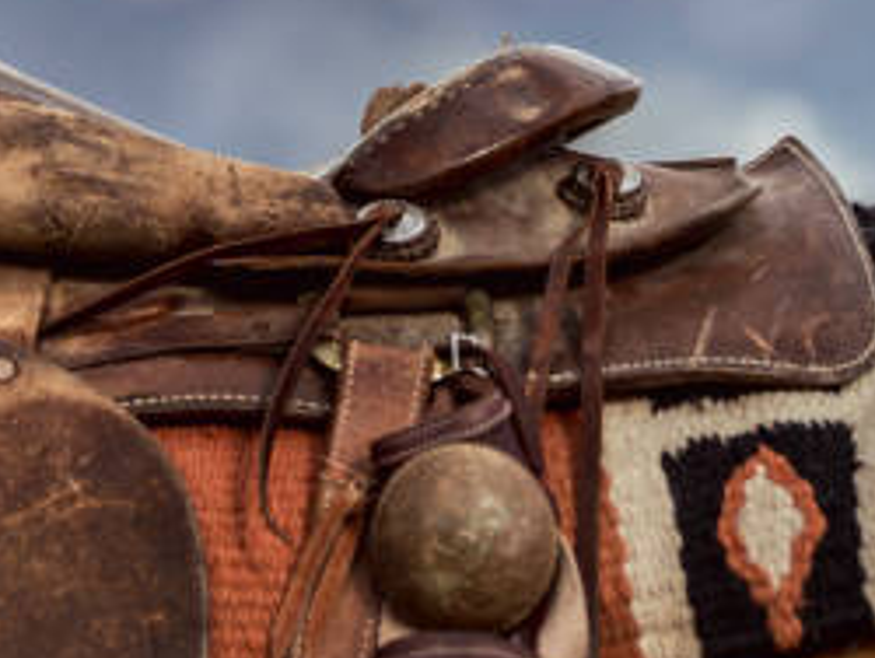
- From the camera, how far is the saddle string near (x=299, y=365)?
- 116 centimeters
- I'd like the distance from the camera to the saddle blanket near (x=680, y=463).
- 118 centimeters
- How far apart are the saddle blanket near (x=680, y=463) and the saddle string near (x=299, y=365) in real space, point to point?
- 18 centimeters
